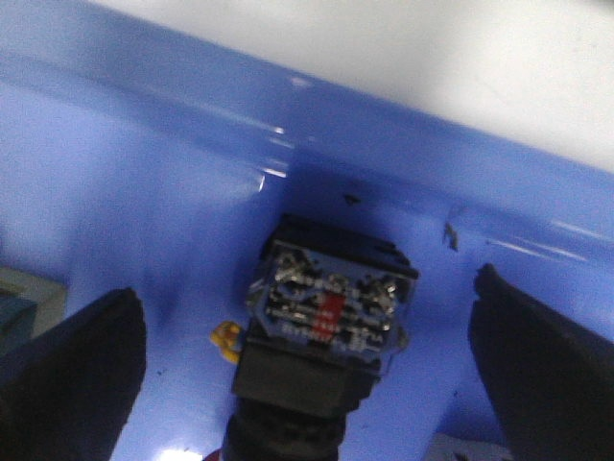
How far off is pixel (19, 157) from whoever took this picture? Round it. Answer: I'd estimate 0.13 m.
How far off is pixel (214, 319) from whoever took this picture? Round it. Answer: I'd estimate 0.14 m.
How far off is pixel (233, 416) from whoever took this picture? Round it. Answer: I'd estimate 0.12 m.
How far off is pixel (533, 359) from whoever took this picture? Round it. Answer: I'd estimate 0.09 m.
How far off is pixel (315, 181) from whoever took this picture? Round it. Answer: I'd estimate 0.13 m.
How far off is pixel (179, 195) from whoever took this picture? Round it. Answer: I'd estimate 0.13 m.
